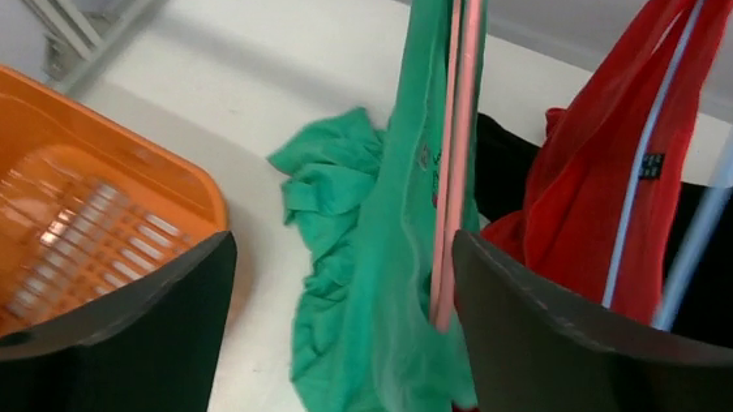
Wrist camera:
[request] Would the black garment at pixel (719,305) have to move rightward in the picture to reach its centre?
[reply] No
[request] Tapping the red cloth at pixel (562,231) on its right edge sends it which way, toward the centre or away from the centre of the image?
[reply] Toward the centre
